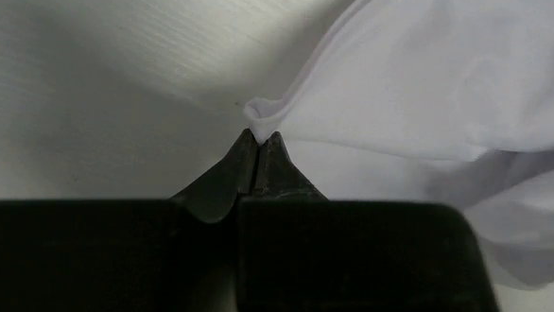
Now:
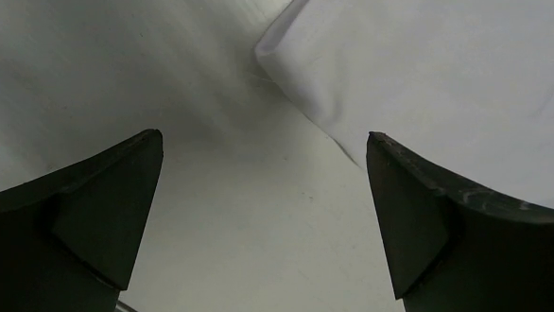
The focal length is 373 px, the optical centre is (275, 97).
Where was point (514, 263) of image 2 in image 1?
on the gripper
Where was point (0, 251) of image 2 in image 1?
on the gripper
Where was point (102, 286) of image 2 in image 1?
on the gripper
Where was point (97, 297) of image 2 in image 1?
on the gripper
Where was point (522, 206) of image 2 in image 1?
on the gripper
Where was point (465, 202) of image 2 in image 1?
on the gripper
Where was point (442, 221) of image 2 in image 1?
on the gripper
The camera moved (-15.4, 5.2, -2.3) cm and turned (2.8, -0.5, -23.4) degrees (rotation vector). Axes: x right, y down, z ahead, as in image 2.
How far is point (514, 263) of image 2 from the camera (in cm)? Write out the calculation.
Match in image 1: it moves with the camera, so can't triangulate
Depth ≈ 5.6 cm
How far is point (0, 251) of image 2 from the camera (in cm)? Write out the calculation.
Match in image 1: it moves with the camera, so can't triangulate
Depth ≈ 6.4 cm
